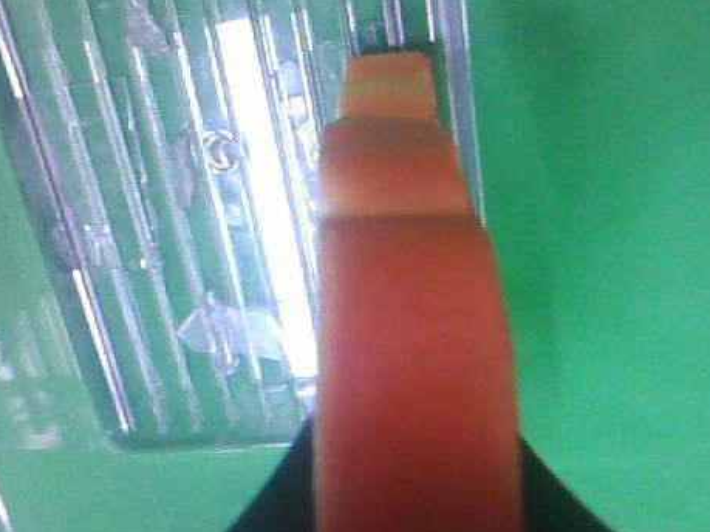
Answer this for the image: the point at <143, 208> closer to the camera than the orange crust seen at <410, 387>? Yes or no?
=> No
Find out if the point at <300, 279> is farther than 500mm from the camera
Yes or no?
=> No
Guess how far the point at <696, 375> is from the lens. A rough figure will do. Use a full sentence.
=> The image puts the point at <696, 375> at a depth of 222mm.
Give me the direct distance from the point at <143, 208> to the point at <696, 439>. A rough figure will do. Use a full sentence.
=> A string stretched from the point at <143, 208> to the point at <696, 439> would measure 175mm.
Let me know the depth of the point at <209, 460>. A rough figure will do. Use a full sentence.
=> The image puts the point at <209, 460> at a depth of 247mm.
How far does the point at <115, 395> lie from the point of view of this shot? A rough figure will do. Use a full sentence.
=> The point at <115, 395> has a depth from the camera of 243mm.
